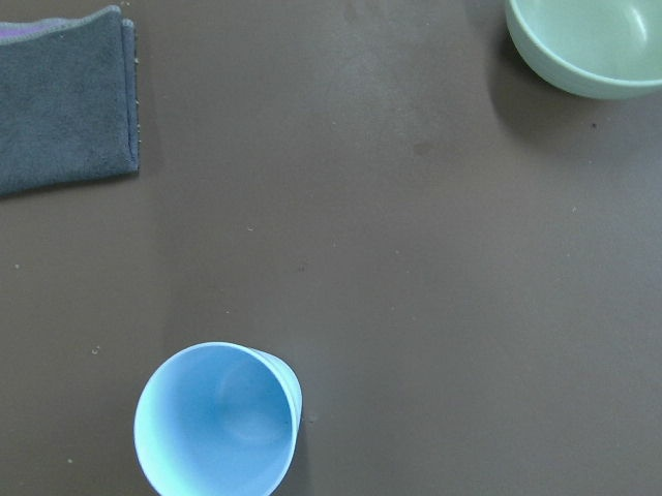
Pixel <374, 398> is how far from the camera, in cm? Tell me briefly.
Somewhere near 29.4 centimeters.
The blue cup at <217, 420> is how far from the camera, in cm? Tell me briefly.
Somewhere near 29.7 centimeters.
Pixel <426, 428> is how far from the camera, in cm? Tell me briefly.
Somewhere near 28.9 centimeters.
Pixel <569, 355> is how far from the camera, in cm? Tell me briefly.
Somewhere near 28.8 centimeters.
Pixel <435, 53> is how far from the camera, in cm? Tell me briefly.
Somewhere near 32.7 centimeters.
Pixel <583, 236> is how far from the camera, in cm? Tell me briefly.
Somewhere near 29.8 centimeters.
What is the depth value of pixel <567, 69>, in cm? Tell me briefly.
Around 25.7 centimeters.
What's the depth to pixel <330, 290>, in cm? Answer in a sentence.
Pixel <330, 290> sits about 30.7 centimeters away.
